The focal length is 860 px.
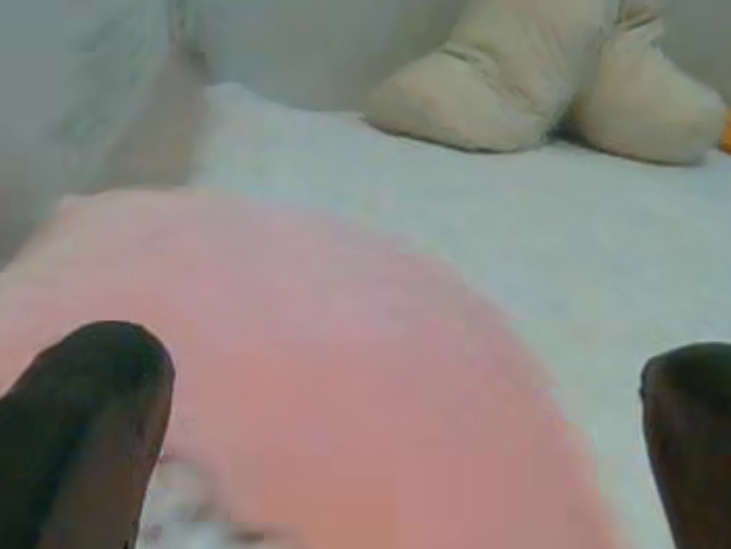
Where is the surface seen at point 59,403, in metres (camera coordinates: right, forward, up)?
(-0.028, 0.077, -0.012)

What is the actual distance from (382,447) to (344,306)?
0.263 feet

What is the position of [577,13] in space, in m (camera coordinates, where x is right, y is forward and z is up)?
(0.272, 1.114, 0.335)

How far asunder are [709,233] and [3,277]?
2.598 ft

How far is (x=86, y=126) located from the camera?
0.53m

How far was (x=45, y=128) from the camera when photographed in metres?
0.44

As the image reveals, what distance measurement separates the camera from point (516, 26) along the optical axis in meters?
1.12

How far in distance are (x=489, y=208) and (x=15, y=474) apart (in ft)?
2.70

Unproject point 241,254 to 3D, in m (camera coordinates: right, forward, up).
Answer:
(-0.048, 0.327, 0.007)

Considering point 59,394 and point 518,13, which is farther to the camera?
point 518,13

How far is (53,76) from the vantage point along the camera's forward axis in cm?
46.1

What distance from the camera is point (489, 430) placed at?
257 mm

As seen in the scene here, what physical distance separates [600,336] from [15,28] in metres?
0.44

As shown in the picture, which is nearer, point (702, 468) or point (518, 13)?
point (702, 468)

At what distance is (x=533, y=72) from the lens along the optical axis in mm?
1116

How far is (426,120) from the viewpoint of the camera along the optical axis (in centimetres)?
107.5

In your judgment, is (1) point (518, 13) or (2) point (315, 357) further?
(1) point (518, 13)

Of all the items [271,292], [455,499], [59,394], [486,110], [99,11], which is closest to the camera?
[59,394]

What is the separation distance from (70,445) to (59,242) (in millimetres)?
251

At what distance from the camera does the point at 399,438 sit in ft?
0.78

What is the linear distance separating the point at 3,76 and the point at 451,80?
780 mm

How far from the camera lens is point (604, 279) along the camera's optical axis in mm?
741

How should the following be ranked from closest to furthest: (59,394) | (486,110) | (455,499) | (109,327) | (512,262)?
(59,394)
(109,327)
(455,499)
(512,262)
(486,110)
